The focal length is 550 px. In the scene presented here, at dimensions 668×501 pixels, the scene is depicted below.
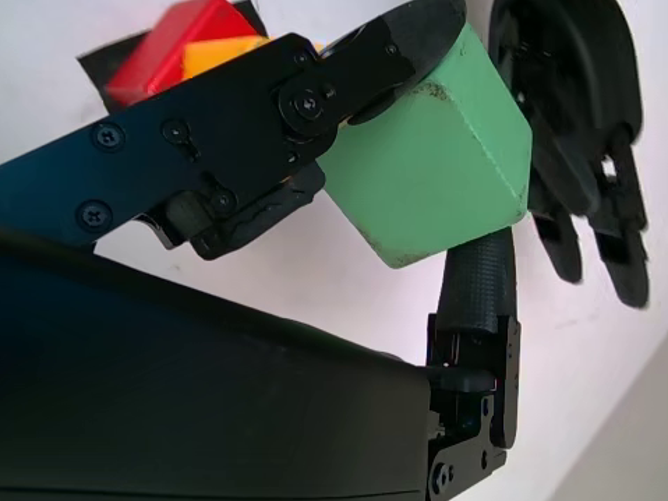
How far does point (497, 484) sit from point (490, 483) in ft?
0.05

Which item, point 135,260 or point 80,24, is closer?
point 80,24

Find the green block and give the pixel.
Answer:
[434,166]

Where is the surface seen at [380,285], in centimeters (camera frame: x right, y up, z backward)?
(3.2, -2.4, -37.6)

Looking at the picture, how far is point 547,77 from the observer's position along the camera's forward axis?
300mm

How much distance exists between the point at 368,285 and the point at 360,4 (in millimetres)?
174

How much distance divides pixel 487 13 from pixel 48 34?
0.916ft

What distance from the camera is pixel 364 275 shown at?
14.35 inches

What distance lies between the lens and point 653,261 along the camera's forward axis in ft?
2.23

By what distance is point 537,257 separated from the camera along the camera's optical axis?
0.50 metres

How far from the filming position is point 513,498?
0.60m

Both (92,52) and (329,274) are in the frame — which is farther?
(329,274)

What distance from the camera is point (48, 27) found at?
0.728ft

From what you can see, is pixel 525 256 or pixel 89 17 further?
pixel 525 256

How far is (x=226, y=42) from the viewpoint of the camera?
0.20m

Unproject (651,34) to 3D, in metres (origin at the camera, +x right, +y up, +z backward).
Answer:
(0.326, 0.222, -0.527)

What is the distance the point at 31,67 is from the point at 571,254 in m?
0.34

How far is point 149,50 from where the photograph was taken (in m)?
0.23
